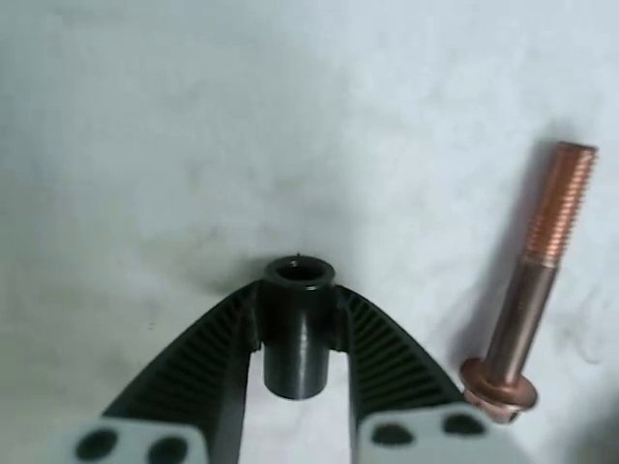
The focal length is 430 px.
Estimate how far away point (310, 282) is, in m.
0.12
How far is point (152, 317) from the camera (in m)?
0.14
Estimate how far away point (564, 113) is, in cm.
11.6
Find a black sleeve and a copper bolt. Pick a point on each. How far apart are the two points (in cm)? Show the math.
Black sleeve: at (298, 333), depth ≈ 12.3 cm
Copper bolt: at (527, 290), depth ≈ 12.8 cm
Difference in the image plane ≈ 6.8 cm
Depth difference = 12.8 - 12.3 = 0.5 cm
Straight-line distance = sqrt(difference in the image plane^2 + depth difference^2) = sqrt(6.8^2 + 0.5^2) = 6.8 cm
